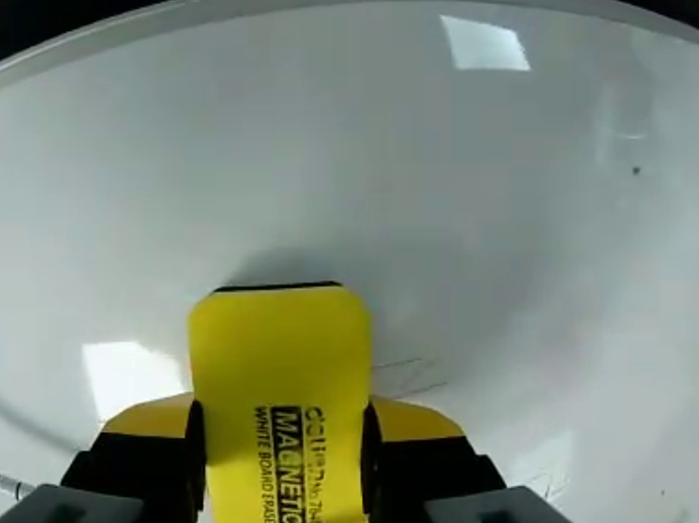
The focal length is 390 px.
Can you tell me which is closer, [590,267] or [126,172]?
[126,172]

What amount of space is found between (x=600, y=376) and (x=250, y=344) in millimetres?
157

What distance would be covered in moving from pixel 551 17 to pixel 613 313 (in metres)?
0.14

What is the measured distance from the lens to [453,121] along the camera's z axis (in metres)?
0.14

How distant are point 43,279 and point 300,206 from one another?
10.3 centimetres

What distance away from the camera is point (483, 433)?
14.0 cm

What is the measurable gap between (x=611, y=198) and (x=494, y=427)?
11.1 centimetres

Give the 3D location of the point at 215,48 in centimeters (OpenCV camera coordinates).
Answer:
(-4.7, -7.8, 12.2)

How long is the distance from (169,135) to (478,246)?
0.385ft

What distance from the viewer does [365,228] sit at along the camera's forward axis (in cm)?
13.1

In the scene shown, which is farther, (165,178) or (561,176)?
(561,176)

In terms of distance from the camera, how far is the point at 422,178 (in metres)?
0.13

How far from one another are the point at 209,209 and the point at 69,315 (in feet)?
0.22

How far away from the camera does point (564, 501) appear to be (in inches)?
5.92

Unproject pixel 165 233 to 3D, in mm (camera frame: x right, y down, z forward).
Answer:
(-62, -9, 121)

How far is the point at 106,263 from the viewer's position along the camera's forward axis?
11.8 cm

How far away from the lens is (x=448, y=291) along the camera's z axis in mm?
136

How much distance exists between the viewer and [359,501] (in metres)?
0.09

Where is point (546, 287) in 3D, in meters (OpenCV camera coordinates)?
(0.080, 0.011, 0.143)

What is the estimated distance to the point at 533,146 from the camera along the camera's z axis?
14.1cm

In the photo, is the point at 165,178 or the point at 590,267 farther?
the point at 590,267
